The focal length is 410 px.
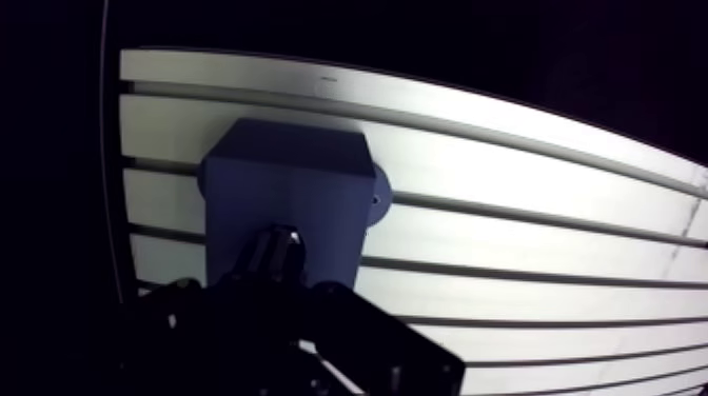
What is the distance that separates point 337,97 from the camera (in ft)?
0.739

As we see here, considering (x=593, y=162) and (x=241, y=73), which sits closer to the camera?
(x=241, y=73)

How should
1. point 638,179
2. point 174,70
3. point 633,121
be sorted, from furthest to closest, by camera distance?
point 638,179 → point 633,121 → point 174,70

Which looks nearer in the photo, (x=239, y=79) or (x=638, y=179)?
(x=239, y=79)

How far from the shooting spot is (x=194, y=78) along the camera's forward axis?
0.707 ft

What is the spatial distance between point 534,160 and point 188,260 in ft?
0.814

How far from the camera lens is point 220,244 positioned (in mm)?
183

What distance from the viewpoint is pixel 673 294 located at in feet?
1.039

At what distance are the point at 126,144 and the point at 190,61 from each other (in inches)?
2.74

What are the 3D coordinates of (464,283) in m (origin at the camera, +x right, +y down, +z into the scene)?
(0.085, 0.056, 0.288)

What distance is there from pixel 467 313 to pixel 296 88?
210mm

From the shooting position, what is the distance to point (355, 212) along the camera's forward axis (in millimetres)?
179

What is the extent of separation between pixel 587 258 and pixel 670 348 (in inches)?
10.03

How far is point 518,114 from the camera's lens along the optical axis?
0.765 ft

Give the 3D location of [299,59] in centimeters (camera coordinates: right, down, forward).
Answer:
(-2.8, -8.4, 21.6)

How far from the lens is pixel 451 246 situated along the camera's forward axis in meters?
0.273

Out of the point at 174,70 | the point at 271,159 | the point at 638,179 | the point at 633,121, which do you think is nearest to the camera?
the point at 271,159

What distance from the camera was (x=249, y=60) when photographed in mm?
214

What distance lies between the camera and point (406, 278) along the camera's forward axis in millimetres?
283

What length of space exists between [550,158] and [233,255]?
8.17 inches

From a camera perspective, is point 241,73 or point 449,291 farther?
point 449,291

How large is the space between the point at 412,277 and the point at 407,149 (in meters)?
0.095

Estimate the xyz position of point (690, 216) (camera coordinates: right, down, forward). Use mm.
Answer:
(314, 7, 274)
